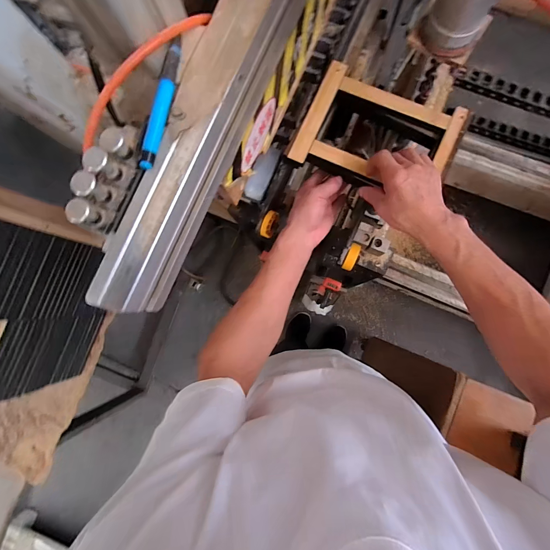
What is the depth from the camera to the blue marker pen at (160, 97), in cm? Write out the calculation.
Edge pixels: (179, 39), (143, 171)
Physical size across the view ≈ 12.0 cm
Size in pixels = sqrt((179 - 143)^2 + (171 - 39)^2) = 137 px
Focal length ≈ 290 px
Depth = focal length * physical size / size in pixels = 290 * 12.0 / 137 = 25.4 cm
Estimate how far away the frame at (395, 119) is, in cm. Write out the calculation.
Edge pixels: (308, 108), (450, 161)
Physical size across the view ≈ 24.7 cm
Size in pixels = sqrt((450 - 308)^2 + (161 - 108)^2) = 152 px
Depth = focal length * physical size / size in pixels = 290 * 24.7 / 152 = 47.1 cm
